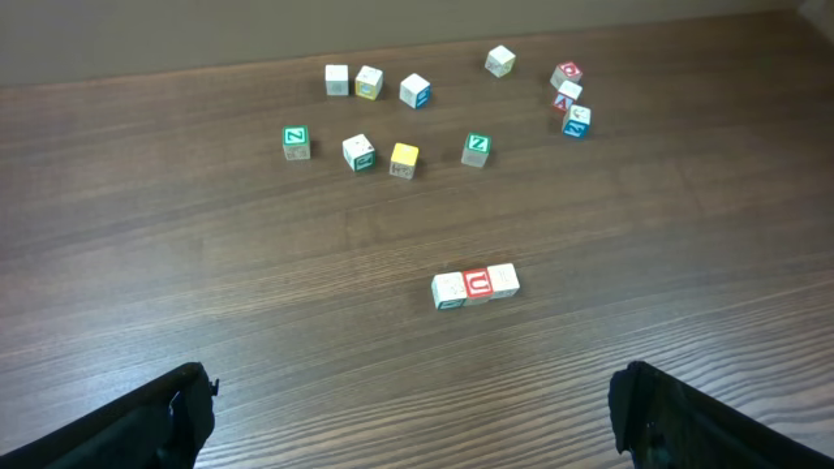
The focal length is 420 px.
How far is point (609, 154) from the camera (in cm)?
60.1
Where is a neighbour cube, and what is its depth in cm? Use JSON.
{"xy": [360, 155], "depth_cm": 52.2}
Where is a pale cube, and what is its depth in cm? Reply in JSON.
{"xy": [447, 282], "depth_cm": 45.6}
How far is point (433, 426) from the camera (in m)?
0.413
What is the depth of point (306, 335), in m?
0.441
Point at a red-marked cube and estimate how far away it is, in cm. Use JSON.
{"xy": [476, 278], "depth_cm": 46.0}
